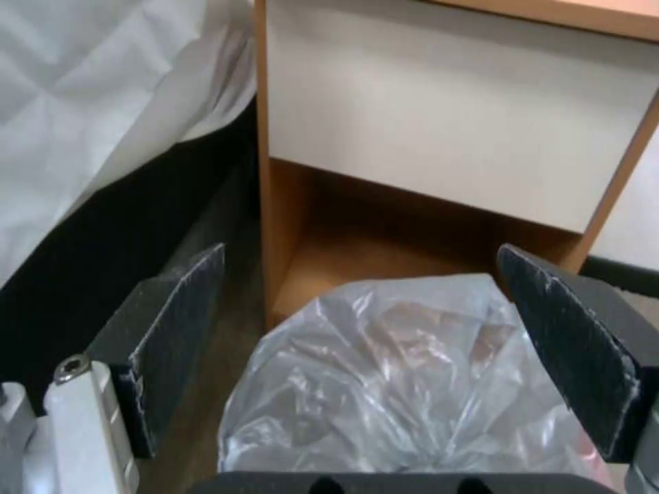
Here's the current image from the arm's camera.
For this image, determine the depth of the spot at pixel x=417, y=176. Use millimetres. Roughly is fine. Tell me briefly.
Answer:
It's roughly 377 millimetres from the lens.
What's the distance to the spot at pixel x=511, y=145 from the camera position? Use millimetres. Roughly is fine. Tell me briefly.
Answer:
Close to 337 millimetres.
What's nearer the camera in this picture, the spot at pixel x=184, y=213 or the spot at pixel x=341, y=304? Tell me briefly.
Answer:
The spot at pixel x=341, y=304, by the look of it.
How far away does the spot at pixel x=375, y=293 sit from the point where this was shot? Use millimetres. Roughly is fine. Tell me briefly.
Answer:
Estimated at 242 millimetres.
